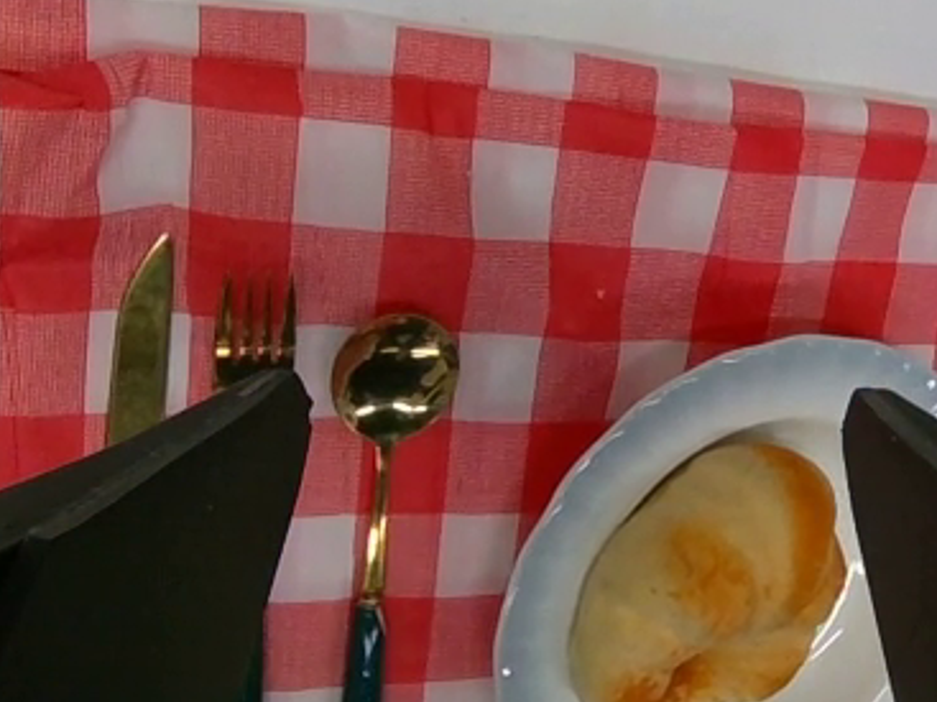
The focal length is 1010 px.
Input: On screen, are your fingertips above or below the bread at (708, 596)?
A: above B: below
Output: A
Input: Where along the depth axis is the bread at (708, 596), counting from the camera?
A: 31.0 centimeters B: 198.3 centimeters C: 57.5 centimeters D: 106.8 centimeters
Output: A
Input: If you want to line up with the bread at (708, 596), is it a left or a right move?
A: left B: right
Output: B
